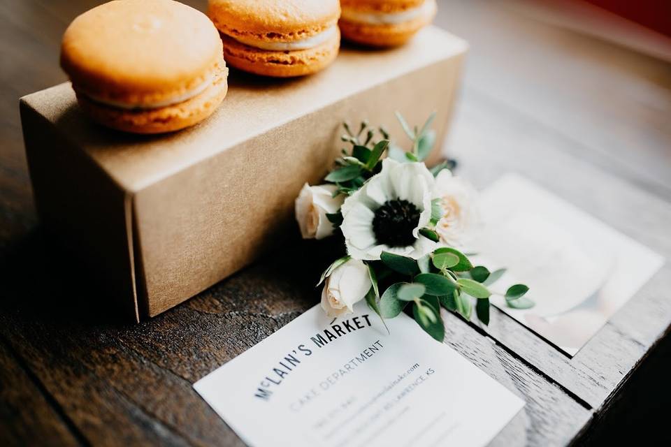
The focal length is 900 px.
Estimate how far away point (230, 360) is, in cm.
25.2
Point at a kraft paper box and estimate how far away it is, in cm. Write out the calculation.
Position in the image: (216, 167)
Edges: (52, 230), (460, 66)
Span in the image = sqrt((460 - 52)**2 + (230 - 66)**2) = 440 px
Real span ~ 12.7 cm
Depth = focal length * real span / span in the image = 900 * 12.7 / 440 = 26.0 cm
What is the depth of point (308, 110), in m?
0.267
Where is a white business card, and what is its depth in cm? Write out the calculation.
Position in the image: (558, 260)
Edges: (481, 200), (618, 308)
Span in the image = sqrt((618 - 481)**2 + (308 - 200)**2) = 174 px
Real span ~ 5.8 cm
Depth = focal length * real span / span in the image = 900 * 5.8 / 174 = 30.0 cm
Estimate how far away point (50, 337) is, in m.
0.252
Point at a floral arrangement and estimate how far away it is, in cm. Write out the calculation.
Position in the image: (398, 232)
Edges: (342, 137), (482, 322)
Span in the image = sqrt((482 - 342)**2 + (322 - 137)**2) = 232 px
Real span ~ 6.8 cm
Depth = focal length * real span / span in the image = 900 * 6.8 / 232 = 26.4 cm
